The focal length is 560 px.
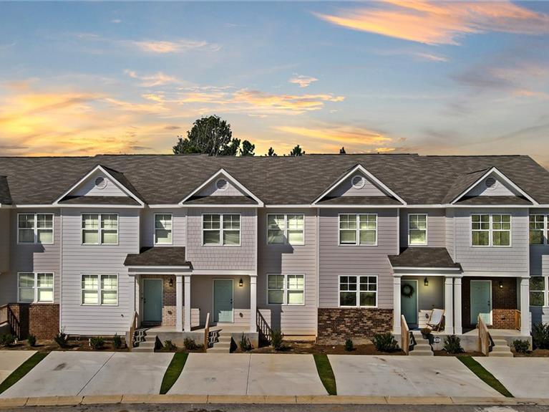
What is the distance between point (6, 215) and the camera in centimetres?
2442

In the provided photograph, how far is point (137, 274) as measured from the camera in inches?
918

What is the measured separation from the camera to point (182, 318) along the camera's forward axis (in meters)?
24.5

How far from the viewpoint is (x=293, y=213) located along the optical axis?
2507 cm

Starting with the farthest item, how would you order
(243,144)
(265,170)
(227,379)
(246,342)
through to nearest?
(243,144) → (265,170) → (246,342) → (227,379)

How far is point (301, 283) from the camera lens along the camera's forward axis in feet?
81.6

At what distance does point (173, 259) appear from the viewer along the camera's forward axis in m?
23.7

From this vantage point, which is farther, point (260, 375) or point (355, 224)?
point (355, 224)

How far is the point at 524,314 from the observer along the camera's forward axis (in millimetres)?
23833

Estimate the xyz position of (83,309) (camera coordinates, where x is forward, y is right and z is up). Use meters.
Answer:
(24.08, -8.40, -4.56)

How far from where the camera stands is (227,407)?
54.2ft

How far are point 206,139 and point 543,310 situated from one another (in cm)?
4667

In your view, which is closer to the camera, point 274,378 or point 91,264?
point 274,378

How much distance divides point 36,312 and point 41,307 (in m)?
0.33

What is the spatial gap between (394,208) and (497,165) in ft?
25.6

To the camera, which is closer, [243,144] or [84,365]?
[84,365]

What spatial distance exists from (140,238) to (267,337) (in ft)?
23.3

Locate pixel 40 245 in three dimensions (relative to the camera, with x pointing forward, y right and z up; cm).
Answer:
(2471, -1061, -178)

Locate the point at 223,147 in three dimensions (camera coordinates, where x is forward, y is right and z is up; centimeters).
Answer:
(6675, -611, 705)

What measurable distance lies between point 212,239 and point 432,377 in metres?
10.2

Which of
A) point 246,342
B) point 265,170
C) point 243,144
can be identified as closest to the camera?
point 246,342

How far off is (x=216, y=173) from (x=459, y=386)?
491 inches

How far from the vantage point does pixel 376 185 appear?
2464 centimetres
